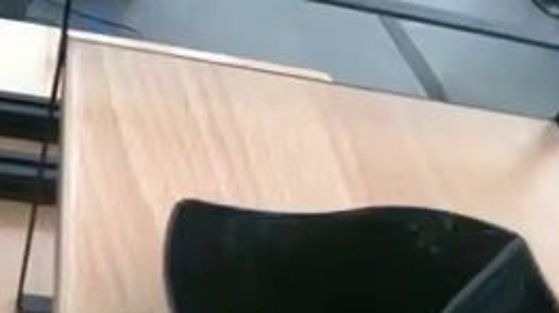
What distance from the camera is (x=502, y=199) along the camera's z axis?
257 millimetres

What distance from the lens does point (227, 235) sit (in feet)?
0.470

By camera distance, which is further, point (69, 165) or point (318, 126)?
point (318, 126)

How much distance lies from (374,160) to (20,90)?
0.923 ft

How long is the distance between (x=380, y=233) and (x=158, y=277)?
54mm

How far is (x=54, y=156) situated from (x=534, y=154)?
0.806 ft

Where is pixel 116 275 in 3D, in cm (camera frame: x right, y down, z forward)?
(-4.0, 2.9, 16.5)

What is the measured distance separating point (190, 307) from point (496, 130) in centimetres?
18.5

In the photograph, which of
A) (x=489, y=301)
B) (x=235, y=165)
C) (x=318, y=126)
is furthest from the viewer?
(x=318, y=126)

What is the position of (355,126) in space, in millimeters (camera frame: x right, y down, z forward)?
(25, -10, 261)

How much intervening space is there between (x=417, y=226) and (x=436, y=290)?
0.70 inches

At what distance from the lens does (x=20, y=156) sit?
38.0 cm

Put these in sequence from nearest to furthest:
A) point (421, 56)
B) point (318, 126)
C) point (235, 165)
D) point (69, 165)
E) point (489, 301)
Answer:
point (489, 301), point (69, 165), point (235, 165), point (318, 126), point (421, 56)

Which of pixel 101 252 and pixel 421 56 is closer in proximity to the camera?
pixel 101 252

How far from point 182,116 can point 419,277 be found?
98 millimetres

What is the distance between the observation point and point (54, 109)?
1.350 feet

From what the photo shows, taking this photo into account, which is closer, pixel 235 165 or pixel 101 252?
pixel 101 252

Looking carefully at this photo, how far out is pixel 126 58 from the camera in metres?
0.243

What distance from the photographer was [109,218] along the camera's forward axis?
17.9 cm

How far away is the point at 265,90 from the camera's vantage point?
10.15 inches

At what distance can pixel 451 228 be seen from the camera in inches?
6.47

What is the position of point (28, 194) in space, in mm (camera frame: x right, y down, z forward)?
(-140, 20, 372)

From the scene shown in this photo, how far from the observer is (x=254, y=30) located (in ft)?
8.212
